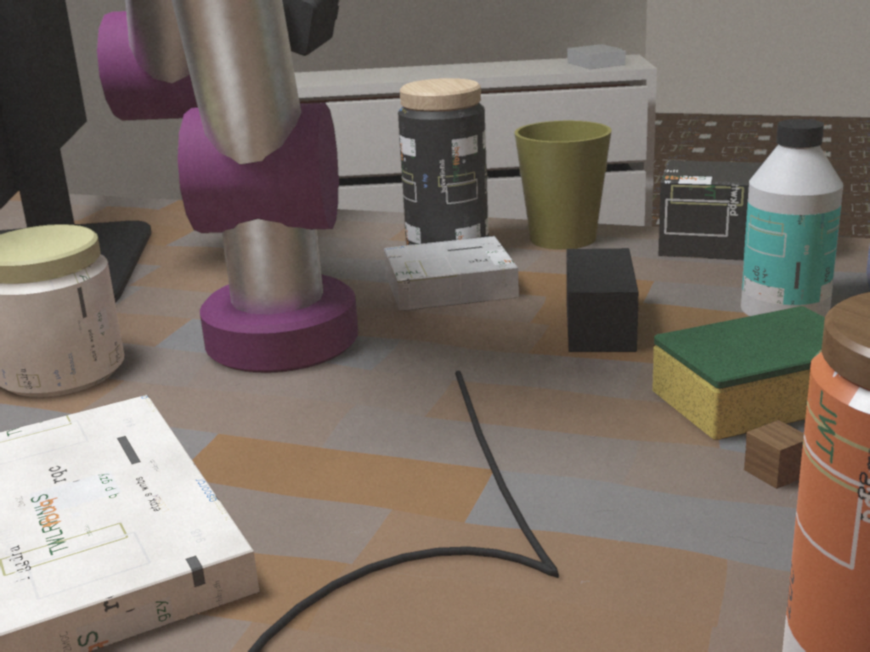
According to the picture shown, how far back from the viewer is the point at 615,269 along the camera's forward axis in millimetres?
737

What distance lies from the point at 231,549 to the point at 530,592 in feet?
0.454

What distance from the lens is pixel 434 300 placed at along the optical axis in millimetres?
806

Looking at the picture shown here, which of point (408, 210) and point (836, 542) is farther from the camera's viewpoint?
point (408, 210)

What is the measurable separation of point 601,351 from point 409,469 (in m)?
0.192

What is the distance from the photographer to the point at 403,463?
0.595 meters

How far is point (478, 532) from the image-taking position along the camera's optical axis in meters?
0.530

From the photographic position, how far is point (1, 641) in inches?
17.27

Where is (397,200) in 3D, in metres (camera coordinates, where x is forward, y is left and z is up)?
(1.903, 0.068, 0.225)

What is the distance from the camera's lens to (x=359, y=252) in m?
0.936

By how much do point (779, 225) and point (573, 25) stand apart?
479.8 centimetres

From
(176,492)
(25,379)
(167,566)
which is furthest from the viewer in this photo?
(25,379)

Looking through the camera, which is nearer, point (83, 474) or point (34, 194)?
point (83, 474)

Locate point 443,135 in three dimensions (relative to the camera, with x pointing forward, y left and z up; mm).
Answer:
(839, -6, 151)

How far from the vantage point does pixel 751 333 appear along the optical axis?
2.103ft

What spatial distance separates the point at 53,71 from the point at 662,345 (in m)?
0.679

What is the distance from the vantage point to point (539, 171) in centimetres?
88.8
